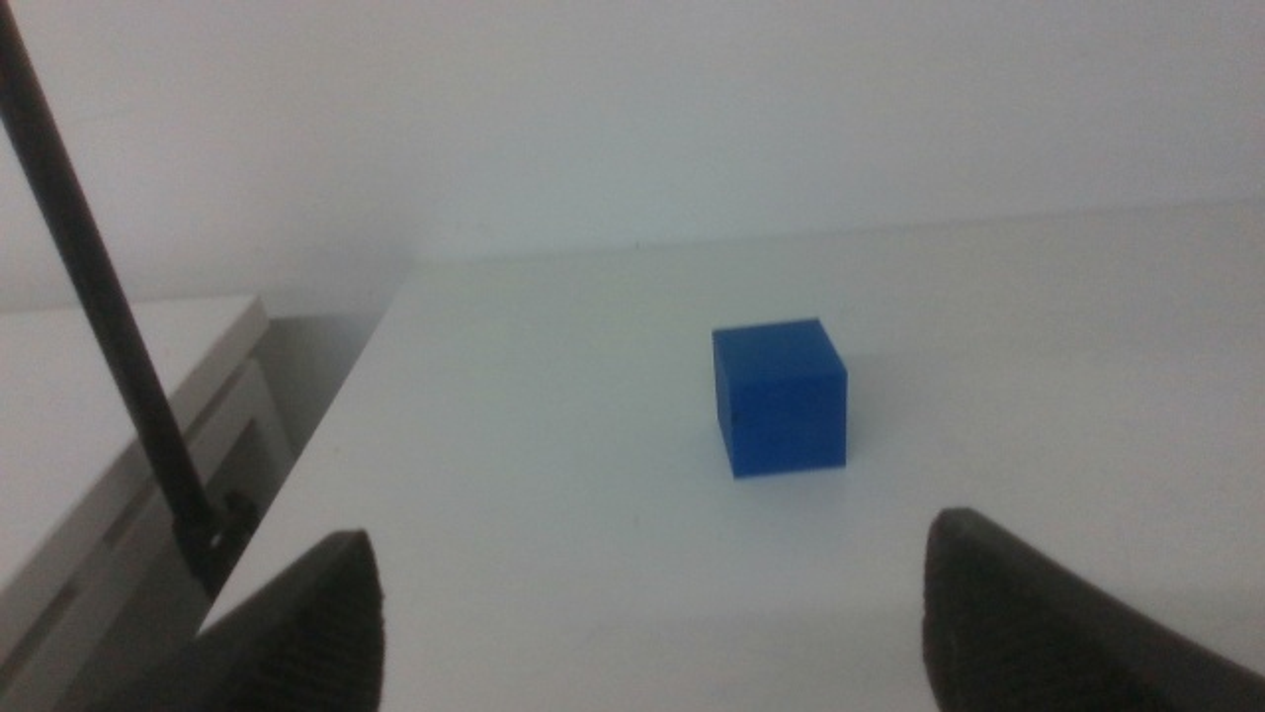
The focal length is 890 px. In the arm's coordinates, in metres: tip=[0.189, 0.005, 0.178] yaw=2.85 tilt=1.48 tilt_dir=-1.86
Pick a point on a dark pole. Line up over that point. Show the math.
Dark pole: at (111, 319)
Where the gripper would land: below the picture
Error right in the picture ≈ -0.269 m
Error up in the picture ≈ 0.318 m
Picture right, in the arm's axes = (cos(yaw), sin(yaw)) = (cos(2.85), sin(2.85)) = (-0.958, 0.287)
Picture up, in the arm's axes = (-sin(yaw), cos(yaw)) = (-0.287, -0.958)
Move = error right · picture right + error up · picture up = -0.269 · (-0.958, 0.287) + 0.318 · (-0.287, -0.958) = (0.166, -0.382) m
Target = tip + move = (0.189, 0.005) + (0.166, -0.382) = (0.355, -0.377) m
Length of the move = √(0.166² + (-0.382)²) = 0.417 m
Lined up already (within 0.02 m)? 0.417 ≥ 0.02, so no
